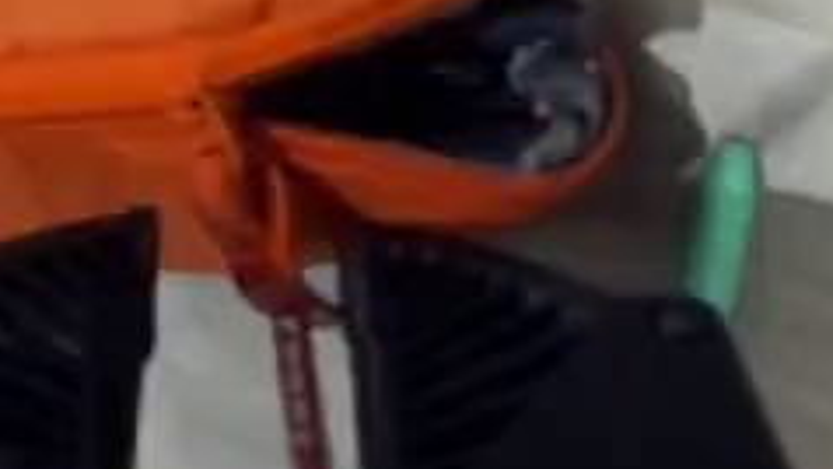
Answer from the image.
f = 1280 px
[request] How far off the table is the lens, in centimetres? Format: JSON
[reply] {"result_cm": 25.5}
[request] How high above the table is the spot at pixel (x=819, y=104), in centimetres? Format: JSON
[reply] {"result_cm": 0.0}
